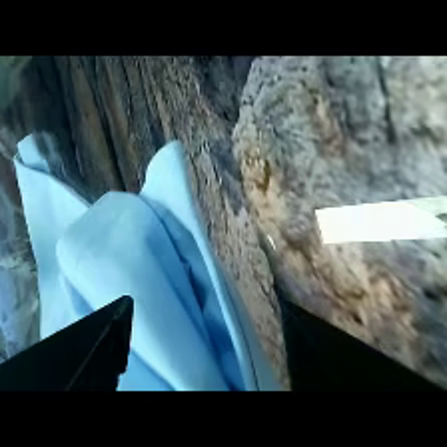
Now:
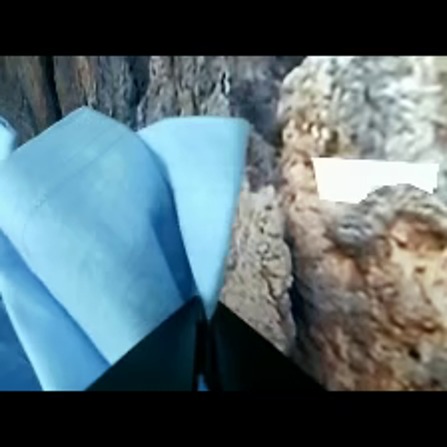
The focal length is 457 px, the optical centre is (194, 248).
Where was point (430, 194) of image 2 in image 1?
[326, 190]
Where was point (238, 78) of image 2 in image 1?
[212, 140]
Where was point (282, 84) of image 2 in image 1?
[232, 136]
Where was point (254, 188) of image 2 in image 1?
[236, 213]
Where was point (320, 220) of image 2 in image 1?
[275, 226]
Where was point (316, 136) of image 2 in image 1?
[258, 166]
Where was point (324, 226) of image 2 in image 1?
[278, 230]
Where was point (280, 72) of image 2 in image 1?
[231, 130]
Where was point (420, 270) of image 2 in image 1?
[339, 249]
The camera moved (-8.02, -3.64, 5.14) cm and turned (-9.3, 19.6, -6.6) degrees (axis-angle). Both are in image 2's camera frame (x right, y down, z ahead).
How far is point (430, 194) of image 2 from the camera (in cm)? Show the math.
Match in image 1: (326, 190)
Lens distortion: small
Without the rotation = (326, 190) rotated by (9.3, -19.6, 6.6) degrees = (178, 123)
Shift in x = 178 - 430 = -252 px
Pixels from centre = 178 - 194 = -16 px
Depth = (focal length · move right - pixels from centre · move ahead) / shift = (457 · (-8.02) - (-16) · 5.14) / (-252) = (-3665.14 - (-82.24)) / (-252) = -3582.9 / (-252) = 14.2 cm
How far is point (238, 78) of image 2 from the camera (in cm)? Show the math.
Match in image 1: (212, 140)
Lens distortion: small
Without the rotation = (212, 140) rotated by (9.3, -19.6, 6.6) degrees = (66, 44)
Shift in x = 66 - 238 = -172 px
Pixels from centre = 66 - 194 = -128 px
Depth = (focal length · move right - pixels from centre · move ahead) / shift = (457 · (-8.02) - (-128) · 5.14) / (-172) = (-3665.14 - (-657.92)) / (-172) = -3007.22 / (-172) = 17.5 cm
